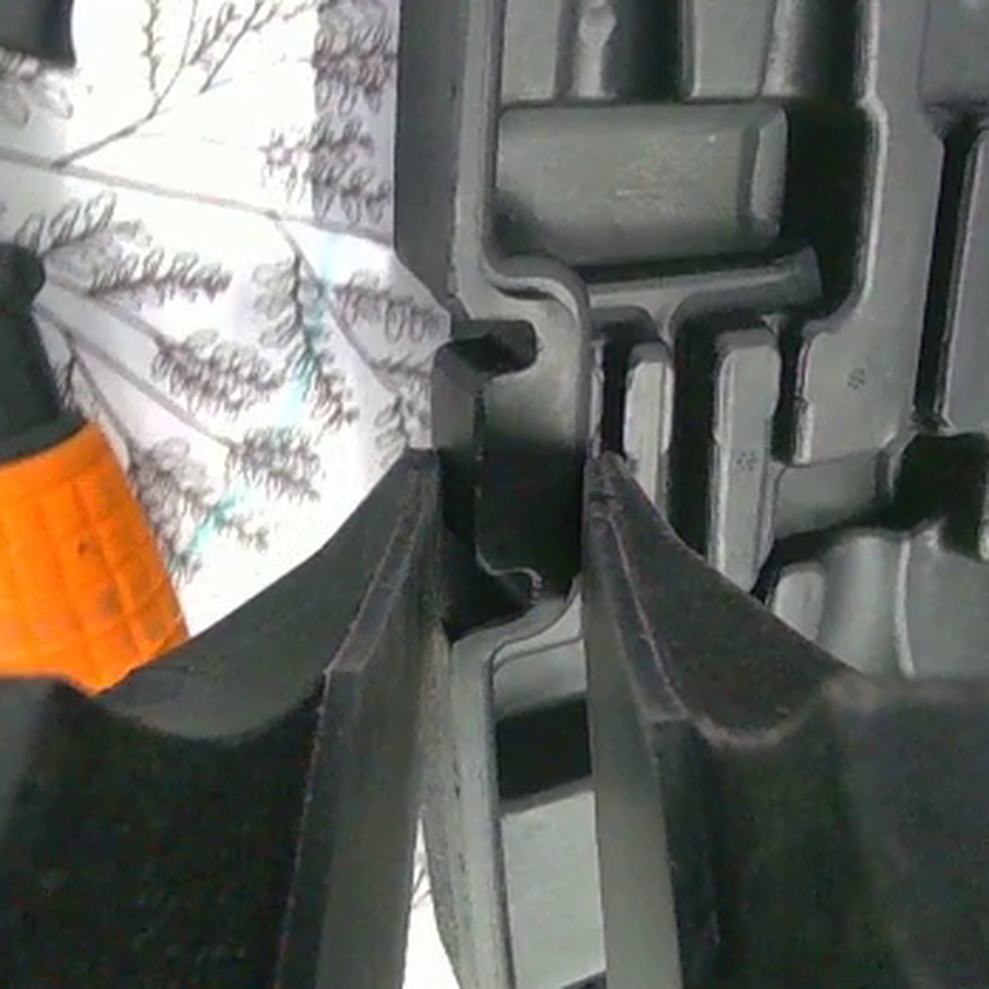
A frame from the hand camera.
Operator question: is the thick black-and-orange rubber-handled screwdriver at pixel x=46, y=562 to the gripper's left in this view? Yes
